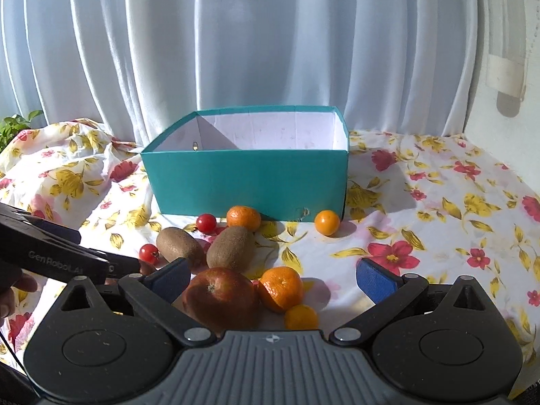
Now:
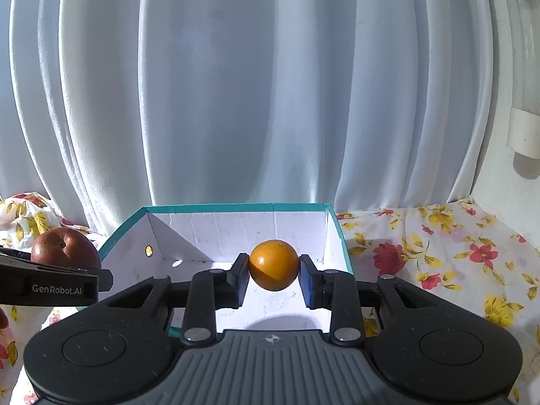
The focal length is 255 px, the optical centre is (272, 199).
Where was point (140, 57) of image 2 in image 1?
[196, 5]
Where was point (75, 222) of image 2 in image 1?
[123, 139]
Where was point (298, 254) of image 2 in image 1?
[313, 149]
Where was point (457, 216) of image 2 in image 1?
[447, 145]
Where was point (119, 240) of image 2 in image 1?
[176, 130]
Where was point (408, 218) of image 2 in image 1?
[404, 139]
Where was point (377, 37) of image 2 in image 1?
out of view
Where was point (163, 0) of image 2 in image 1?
out of view
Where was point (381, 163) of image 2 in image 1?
[380, 92]
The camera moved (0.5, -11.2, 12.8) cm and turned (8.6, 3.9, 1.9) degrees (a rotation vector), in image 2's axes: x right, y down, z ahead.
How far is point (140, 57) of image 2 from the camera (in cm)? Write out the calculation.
Same point in image 1: (196, 5)
Lens distortion: too large to triangulate
Depth ~ 29.8 cm
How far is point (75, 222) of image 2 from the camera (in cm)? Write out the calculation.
Same point in image 1: (123, 139)
Lens distortion: too large to triangulate
Depth ~ 45.4 cm
